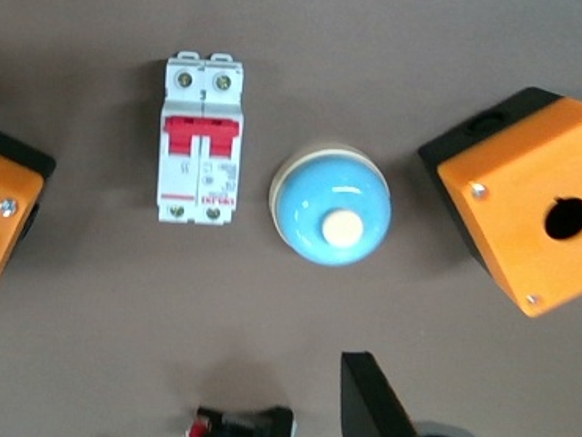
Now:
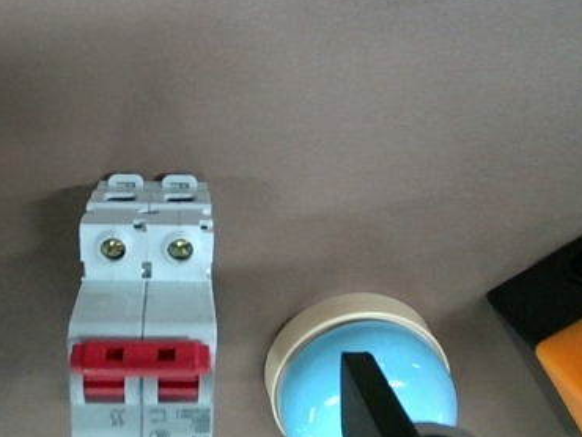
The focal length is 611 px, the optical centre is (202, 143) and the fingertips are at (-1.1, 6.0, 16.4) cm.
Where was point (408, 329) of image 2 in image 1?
[364, 163]
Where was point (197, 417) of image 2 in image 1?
[229, 170]
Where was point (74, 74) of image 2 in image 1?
out of view
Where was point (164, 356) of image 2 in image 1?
[214, 128]
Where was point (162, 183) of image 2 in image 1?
[211, 58]
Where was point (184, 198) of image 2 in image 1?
[225, 63]
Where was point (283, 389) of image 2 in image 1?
[281, 197]
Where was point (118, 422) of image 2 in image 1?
[185, 170]
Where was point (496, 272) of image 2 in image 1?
[423, 134]
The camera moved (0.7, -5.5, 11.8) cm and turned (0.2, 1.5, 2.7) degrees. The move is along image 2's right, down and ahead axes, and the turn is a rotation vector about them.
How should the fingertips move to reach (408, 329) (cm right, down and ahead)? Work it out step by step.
Match in image 1: (364, 163)
Lens distortion: small
Without the rotation = (364, 163) rotated by (-0.2, -1.5, -2.7) degrees = (348, 158)
Parallax in y = 158 - 329 = -171 px
Pixels from centre = 158 - 143 = 15 px
Depth = (focal length * move down - pixels from centre * move ahead) / parallax = (611 * (-5.5) - 15 * 11.8) / (-171) = (-3360.5 - 177) / (-171) = -3537.5 / (-171) = 20.7 cm
Right of the camera = (x - centre x) * depth / focal length = (408 - 202) * 20.7 / 611 = 7.0 cm
Down from the camera = (y - centre y) * depth / focal length = (329 - 143) * 20.7 / 611 = 6.3 cm
Offset = (right, down, depth) - fingertips = (7.0, 6.3, 20.7) - (-1.1, 6.0, 16.4) = (8.1, 0.3, 4.3) cm
Would the fingertips close on that exact spot? no
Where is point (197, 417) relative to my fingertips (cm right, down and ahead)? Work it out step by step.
Match in image 1: (229, 170)
Lens distortion: small
Without the rotation = (229, 170) rotated by (-0.2, -1.5, -2.7) degrees = (214, 171)
Parallax in y = 171 - 417 = -246 px
Pixels from centre = 171 - 143 = 28 px
Depth = (focal length * move down - pixels from centre * move ahead) / parallax = (611 * (-5.5) - 28 * 11.8) / (-246) = (-3360.5 - 330.4) / (-246) = -3690.9 / (-246) = 15.0 cm
Right of the camera = (x - centre x) * depth / focal length = (197 - 202) * 15.0 / 611 = -0.1 cm
Down from the camera = (y - centre y) * depth / focal length = (417 - 143) * 15.0 / 611 = 6.7 cm
Offset = (right, down, depth) - fingertips = (-0.1, 6.7, 15.0) - (-1.1, 6.0, 16.4) = (1.0, 0.7, -1.4) cm
Would the fingertips close on that exact spot? yes
